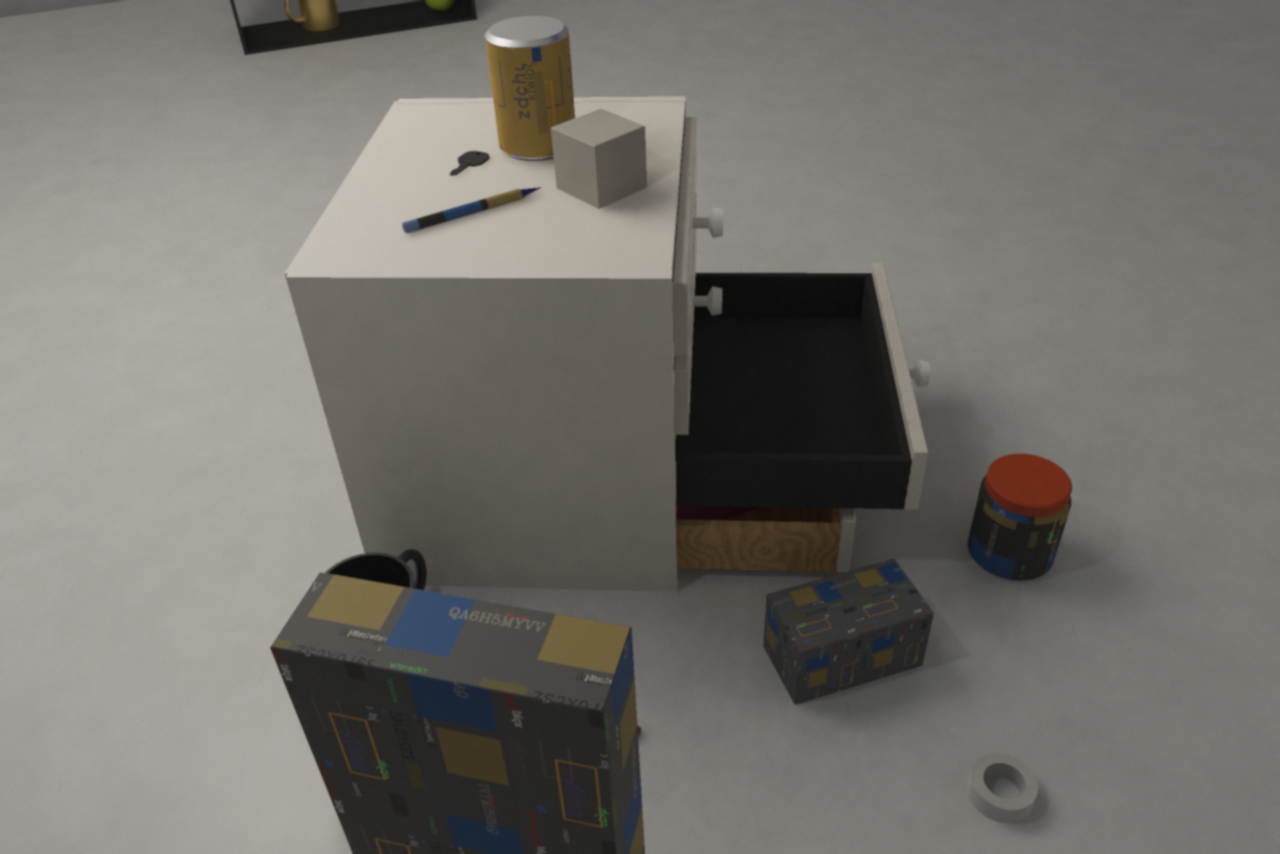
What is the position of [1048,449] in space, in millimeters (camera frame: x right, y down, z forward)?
(453, 25, 1149)

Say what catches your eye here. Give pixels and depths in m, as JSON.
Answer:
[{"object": "pen", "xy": [466, 209], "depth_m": 0.870}, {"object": "can", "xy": [530, 83], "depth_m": 0.907}]

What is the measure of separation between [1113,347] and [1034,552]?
451mm

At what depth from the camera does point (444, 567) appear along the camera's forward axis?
3.295 feet

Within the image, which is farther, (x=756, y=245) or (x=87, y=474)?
(x=756, y=245)

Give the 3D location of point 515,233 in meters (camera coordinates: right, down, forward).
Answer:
(-0.102, -0.159, 0.850)

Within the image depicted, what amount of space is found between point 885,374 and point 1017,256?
587 millimetres

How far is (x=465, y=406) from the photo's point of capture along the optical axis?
2.874 feet

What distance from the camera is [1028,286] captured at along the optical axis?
1413 millimetres

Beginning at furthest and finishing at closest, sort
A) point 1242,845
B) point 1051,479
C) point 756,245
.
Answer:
1. point 756,245
2. point 1051,479
3. point 1242,845

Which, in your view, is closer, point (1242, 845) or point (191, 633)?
point (1242, 845)

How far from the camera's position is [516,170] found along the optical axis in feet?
3.09

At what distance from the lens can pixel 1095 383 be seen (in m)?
1.24

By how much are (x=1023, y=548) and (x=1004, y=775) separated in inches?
8.75

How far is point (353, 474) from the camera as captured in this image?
36.78 inches

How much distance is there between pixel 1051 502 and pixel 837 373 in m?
0.26

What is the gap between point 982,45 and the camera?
214.3 centimetres

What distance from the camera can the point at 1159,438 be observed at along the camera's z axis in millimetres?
1157
